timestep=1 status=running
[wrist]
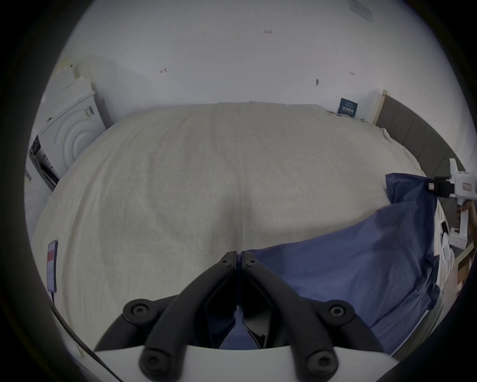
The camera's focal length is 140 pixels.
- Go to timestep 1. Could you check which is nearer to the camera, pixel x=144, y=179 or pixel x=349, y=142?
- pixel x=144, y=179
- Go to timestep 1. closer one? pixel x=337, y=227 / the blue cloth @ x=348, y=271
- the blue cloth @ x=348, y=271
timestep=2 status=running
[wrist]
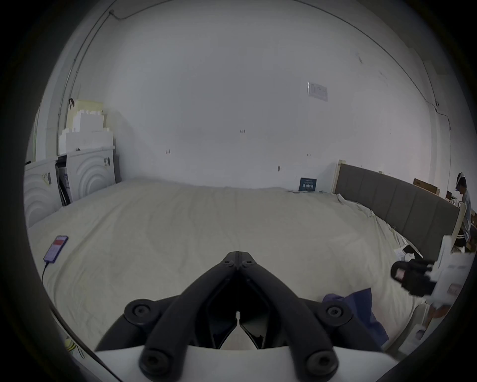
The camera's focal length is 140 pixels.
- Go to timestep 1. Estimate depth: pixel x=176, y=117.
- 562 millimetres
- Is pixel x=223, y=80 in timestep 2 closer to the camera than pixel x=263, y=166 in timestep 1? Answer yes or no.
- no
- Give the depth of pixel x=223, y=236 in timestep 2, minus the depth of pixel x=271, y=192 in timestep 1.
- 225 millimetres
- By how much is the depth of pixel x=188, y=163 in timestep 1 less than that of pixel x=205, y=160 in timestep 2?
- 831 millimetres
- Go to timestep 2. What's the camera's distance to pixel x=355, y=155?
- 1142 millimetres
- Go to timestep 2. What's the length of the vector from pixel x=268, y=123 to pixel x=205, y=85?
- 642 millimetres
